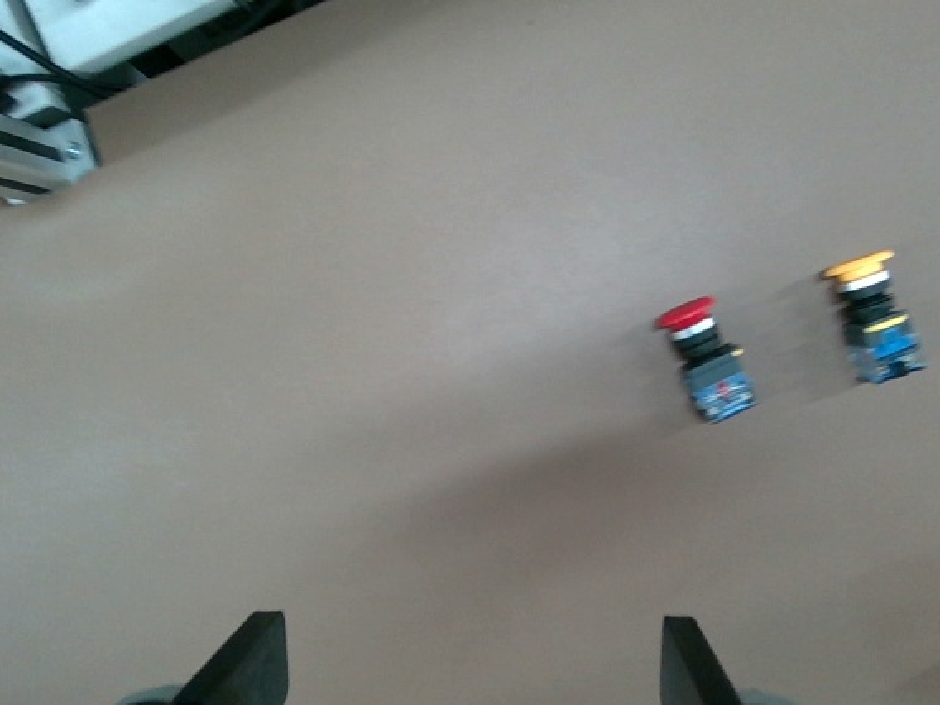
Q1. How far would the fingers have to move in a straight line to touch the red-capped button at (695, 310)?
A1. The fingertips are 11.6 in from the red-capped button at (695, 310).

